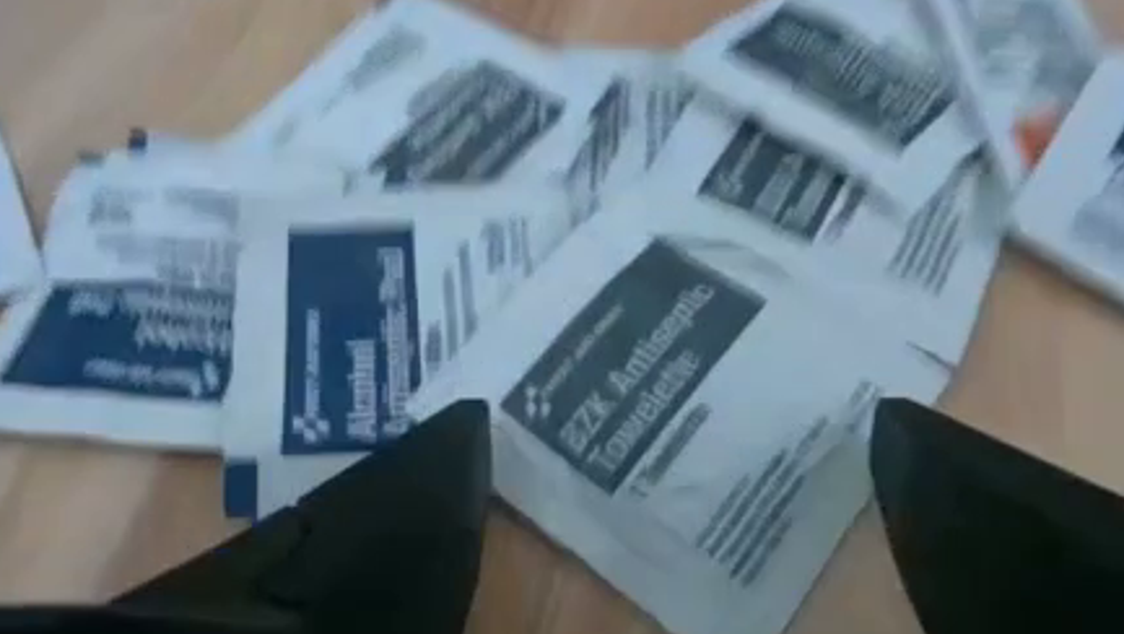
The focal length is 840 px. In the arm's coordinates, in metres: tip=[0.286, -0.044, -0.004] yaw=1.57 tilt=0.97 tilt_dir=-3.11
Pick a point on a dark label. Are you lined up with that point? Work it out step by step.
Dark label: at (600, 393)
Spot straight below the gripper: (686, 461)
Offset right in the image ≈ -0.012 m
Offset up in the image ≈ 0.009 m
Image right, in the arm's axes = (cos(yaw), sin(yaw)) = (cos(1.57), sin(1.57)) = (0.001, 1.000)
Image up, in the arm's axes = (-sin(yaw), cos(yaw)) = (-1.000, 0.001)
Move = offset right × image right + offset up × image up = -0.012 × (0.001, 1.000) + 0.009 × (-1.000, 0.001) = (-0.009, -0.012) m
Goal = tip + move = (0.286, -0.044) + (-0.009, -0.012) = (0.277, -0.056) m
Length of the move = √((-0.009)² + (-0.012)²) = 0.015 m
Lined up (within 0.02 m)? 0.015 < 0.02, so yes
